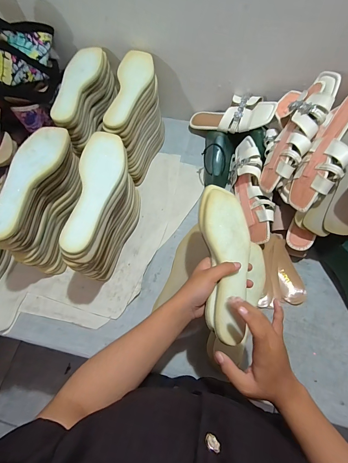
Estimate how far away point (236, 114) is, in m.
0.671
